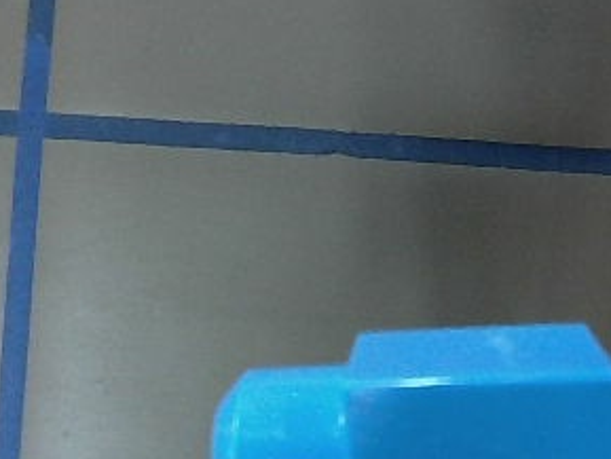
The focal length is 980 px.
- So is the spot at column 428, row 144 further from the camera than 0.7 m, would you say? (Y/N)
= N
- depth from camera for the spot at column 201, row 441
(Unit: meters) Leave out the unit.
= 0.385
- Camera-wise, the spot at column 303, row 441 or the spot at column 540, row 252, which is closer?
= spot at column 303, row 441
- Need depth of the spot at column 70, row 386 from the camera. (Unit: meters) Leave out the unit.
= 0.385
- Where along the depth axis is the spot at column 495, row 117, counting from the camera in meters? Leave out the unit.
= 0.385
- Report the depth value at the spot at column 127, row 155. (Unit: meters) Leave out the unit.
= 0.385
